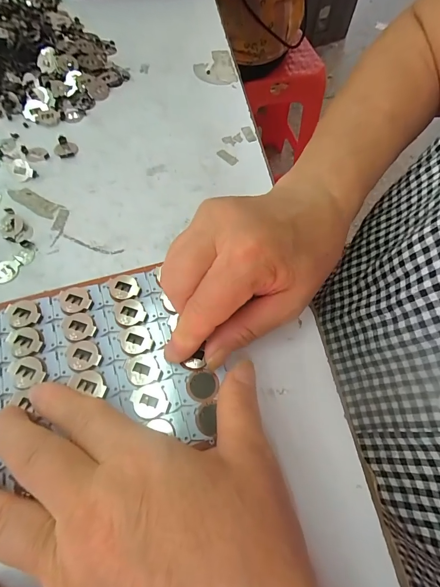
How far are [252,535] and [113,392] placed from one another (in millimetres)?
103

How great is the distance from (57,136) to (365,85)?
248 mm

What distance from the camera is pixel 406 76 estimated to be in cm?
22.9

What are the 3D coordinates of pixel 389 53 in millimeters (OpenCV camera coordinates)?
(131, -185, 240)

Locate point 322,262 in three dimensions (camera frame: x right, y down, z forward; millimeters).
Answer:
(54, -17, 165)

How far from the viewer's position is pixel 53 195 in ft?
0.770

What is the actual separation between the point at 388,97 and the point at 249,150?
0.107 metres

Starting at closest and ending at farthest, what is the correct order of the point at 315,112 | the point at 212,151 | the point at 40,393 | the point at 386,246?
the point at 40,393
the point at 386,246
the point at 212,151
the point at 315,112

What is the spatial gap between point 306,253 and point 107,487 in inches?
5.18

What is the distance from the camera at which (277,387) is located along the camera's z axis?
0.179 metres

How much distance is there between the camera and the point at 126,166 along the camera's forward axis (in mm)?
252

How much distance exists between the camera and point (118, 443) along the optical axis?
0.126 metres

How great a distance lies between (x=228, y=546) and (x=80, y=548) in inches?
2.05

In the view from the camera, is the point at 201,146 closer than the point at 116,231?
No

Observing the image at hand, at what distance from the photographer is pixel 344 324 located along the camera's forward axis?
22.9 cm

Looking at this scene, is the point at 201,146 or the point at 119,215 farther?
the point at 201,146

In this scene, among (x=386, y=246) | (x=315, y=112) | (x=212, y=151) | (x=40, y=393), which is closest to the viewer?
(x=40, y=393)

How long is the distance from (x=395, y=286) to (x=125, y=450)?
6.93 inches

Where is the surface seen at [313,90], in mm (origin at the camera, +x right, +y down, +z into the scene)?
(270, -584, 894)

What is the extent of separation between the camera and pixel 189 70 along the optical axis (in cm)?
30.9

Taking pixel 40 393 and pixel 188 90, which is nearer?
pixel 40 393

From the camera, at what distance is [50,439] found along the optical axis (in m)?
0.133

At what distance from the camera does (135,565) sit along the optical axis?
9.8 centimetres
